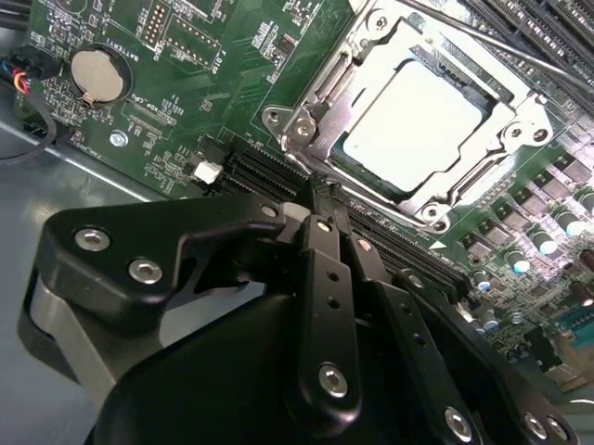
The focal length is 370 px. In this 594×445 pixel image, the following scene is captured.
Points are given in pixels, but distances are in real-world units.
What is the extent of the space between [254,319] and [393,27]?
0.108 m

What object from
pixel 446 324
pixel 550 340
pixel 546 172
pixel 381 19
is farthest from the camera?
pixel 550 340

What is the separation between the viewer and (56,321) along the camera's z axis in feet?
0.229

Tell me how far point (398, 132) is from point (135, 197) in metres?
0.120

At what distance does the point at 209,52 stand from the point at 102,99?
4.8cm

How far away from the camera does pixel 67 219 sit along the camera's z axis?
72 mm

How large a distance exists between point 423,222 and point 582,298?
96mm

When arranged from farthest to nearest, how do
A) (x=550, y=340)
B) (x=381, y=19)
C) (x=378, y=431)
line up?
(x=550, y=340), (x=381, y=19), (x=378, y=431)

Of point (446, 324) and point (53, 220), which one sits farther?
point (446, 324)

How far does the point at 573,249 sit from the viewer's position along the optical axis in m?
0.180

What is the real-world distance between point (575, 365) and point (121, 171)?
0.256 m

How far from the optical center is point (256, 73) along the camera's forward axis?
143mm

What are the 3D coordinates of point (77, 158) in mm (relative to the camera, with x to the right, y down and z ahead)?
(-98, -28, 164)

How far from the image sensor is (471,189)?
0.159 metres

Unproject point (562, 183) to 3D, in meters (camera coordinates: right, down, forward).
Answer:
(0.116, -0.016, 0.158)

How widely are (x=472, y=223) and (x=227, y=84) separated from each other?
0.128 metres

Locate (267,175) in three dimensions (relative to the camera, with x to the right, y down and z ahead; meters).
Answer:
(-0.012, -0.020, 0.165)

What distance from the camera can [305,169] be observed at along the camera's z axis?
162 mm

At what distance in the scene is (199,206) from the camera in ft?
0.317

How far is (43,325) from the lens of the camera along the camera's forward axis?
7.3cm

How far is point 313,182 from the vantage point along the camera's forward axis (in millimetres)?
153

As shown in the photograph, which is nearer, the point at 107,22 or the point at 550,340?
the point at 107,22

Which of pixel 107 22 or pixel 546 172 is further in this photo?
pixel 546 172
